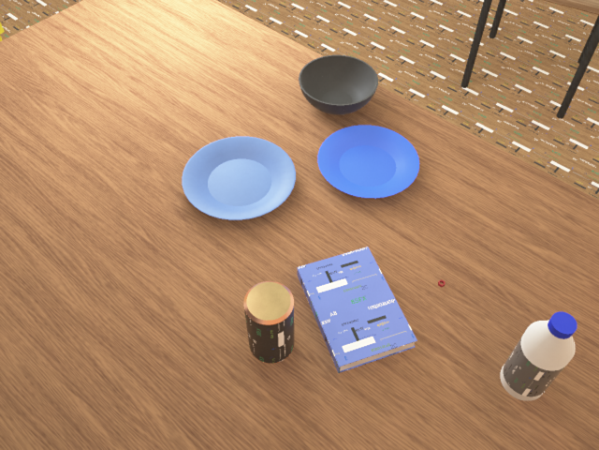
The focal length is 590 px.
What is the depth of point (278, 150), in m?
1.09
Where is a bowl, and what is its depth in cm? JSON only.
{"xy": [338, 83], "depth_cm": 122.3}
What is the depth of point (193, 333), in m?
0.88
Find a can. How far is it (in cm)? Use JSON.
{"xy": [270, 321], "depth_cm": 75.1}
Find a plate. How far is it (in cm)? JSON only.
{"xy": [239, 177], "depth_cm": 106.5}
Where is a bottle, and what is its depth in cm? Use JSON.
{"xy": [539, 356], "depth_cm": 72.6}
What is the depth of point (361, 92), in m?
1.20
